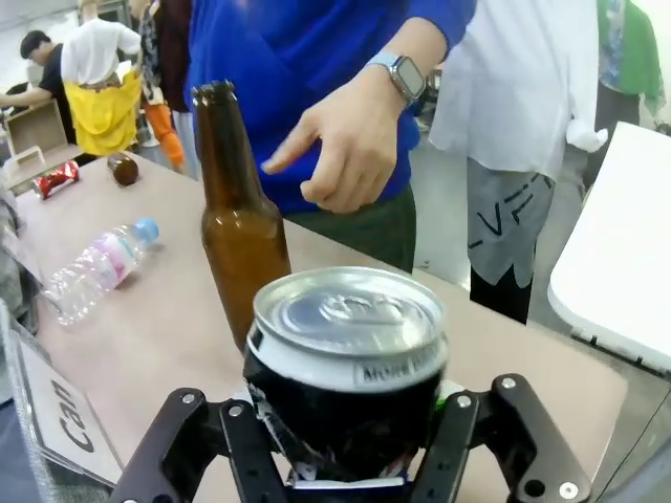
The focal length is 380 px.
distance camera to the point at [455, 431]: 9.4 centimetres.
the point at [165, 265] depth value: 40.6 centimetres.
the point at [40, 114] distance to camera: 167.6 centimetres.
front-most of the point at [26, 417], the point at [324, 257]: The point at [26, 417].
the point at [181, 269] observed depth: 39.5 centimetres.
